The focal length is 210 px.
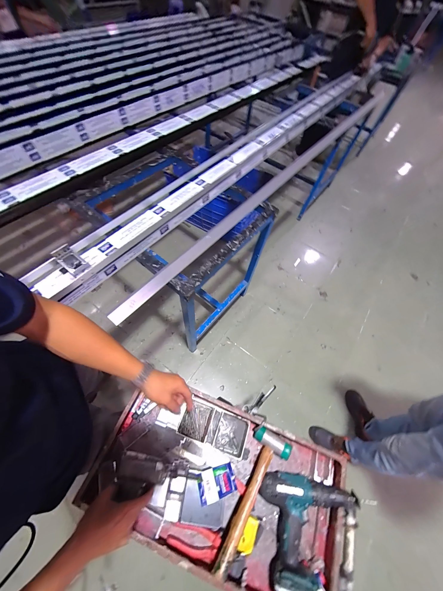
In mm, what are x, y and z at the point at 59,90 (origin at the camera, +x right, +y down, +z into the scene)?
(-887, -1123, 1150)

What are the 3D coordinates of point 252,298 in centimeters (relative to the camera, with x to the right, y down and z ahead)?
(24.4, 2.2, 165.7)

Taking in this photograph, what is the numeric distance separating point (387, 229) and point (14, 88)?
2989 mm

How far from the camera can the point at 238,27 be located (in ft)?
5.63

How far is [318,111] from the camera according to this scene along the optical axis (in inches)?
51.82

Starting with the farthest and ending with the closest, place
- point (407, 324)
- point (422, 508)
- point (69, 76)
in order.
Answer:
point (407, 324)
point (69, 76)
point (422, 508)

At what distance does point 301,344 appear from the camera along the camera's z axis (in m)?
1.49

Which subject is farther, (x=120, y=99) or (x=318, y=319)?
(x=318, y=319)

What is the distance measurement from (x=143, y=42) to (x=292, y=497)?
9.089 ft

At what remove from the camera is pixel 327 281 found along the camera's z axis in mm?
1735

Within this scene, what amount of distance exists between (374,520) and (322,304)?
124.1 centimetres

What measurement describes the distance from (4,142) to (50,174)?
0.875ft

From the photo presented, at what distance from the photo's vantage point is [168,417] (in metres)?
0.64

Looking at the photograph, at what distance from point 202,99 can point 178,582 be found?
2.57 m

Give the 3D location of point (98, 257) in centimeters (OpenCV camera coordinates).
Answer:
(-40.9, -12.5, 69.6)

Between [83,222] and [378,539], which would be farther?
[83,222]

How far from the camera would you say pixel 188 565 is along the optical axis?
1.583 ft

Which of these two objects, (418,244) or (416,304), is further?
(418,244)

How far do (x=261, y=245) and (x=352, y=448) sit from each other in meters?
1.15

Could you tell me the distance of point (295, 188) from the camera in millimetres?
2249

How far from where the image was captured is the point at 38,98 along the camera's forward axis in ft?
3.61

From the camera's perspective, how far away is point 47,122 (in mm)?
933

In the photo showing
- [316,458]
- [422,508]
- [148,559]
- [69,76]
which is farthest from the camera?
[69,76]
